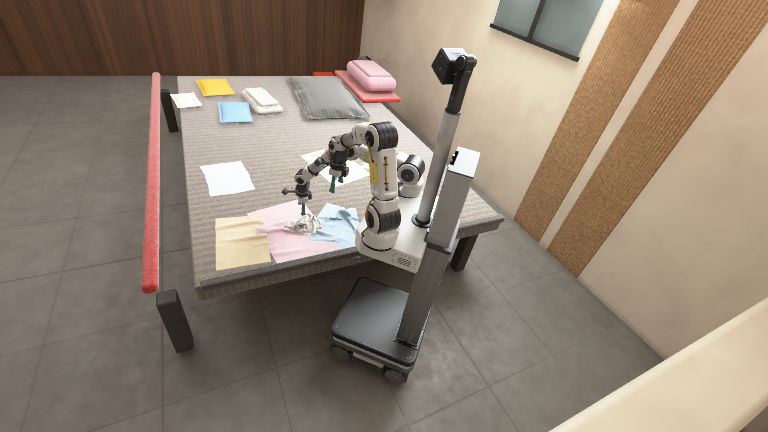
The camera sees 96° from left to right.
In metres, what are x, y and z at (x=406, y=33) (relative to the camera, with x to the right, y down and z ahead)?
(0.265, -2.147, 4.081)

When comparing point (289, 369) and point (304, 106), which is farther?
point (304, 106)

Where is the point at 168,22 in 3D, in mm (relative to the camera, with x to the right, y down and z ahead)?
(-2547, -2287, 4099)

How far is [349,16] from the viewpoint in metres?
4.916

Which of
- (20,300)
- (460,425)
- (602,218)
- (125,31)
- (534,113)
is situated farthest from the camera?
(125,31)

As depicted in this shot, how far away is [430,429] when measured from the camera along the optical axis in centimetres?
164.5

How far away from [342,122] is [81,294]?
2.076 meters

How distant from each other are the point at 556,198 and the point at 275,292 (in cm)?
212.7

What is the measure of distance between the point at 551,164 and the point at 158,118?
289.5cm

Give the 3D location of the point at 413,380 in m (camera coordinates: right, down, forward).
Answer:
(0.154, 0.861, 1.816)

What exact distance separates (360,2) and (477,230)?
13.785 ft

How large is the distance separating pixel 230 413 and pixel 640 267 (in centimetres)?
245.8

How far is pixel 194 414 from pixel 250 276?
2.210 feet

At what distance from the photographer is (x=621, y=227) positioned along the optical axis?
2.247m

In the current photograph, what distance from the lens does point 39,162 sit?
107.80 inches

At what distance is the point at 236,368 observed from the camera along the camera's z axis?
173.2 cm

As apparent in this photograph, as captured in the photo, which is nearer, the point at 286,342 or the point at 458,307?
the point at 286,342

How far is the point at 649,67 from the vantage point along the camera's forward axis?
1.960 metres

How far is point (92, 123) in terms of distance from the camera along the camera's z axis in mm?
3292

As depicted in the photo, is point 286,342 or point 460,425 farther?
point 286,342

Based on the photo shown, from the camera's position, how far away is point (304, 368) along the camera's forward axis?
1.782 m

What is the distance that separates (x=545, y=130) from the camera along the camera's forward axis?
103.50 inches

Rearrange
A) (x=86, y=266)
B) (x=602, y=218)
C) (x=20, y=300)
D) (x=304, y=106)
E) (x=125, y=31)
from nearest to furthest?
(x=20, y=300) < (x=86, y=266) < (x=602, y=218) < (x=304, y=106) < (x=125, y=31)
